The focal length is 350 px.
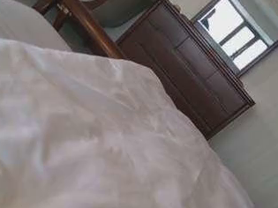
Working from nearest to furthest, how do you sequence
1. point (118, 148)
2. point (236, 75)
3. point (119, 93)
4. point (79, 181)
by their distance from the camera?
point (79, 181), point (118, 148), point (119, 93), point (236, 75)

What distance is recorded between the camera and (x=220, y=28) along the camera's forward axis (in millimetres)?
3142

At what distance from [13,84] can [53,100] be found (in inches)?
3.15

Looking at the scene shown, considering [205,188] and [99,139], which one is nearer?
[99,139]

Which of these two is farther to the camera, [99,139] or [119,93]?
[119,93]

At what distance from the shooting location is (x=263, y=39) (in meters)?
3.069

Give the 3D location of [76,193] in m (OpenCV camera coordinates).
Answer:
(-0.083, 0.118, 0.442)

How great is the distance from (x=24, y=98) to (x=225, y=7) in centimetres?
289.4

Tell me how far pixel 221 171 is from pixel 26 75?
917mm

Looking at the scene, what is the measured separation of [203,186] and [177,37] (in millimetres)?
2056

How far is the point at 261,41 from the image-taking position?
10.083 feet

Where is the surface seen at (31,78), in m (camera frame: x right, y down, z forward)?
(-0.170, -0.039, 0.549)

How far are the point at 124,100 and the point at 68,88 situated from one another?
253 mm

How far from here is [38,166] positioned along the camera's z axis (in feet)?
1.390

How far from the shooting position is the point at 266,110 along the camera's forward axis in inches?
122.44

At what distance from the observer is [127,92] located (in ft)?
3.185

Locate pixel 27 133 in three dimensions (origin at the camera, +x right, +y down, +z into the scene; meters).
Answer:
(-0.144, 0.039, 0.443)

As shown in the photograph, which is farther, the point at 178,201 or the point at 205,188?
the point at 205,188

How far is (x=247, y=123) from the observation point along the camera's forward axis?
124.19 inches

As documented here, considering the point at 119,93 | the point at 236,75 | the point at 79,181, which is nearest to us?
the point at 79,181

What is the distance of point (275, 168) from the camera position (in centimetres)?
310.8

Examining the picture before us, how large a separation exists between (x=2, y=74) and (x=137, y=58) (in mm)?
2471

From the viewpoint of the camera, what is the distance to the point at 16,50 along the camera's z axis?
0.574 meters
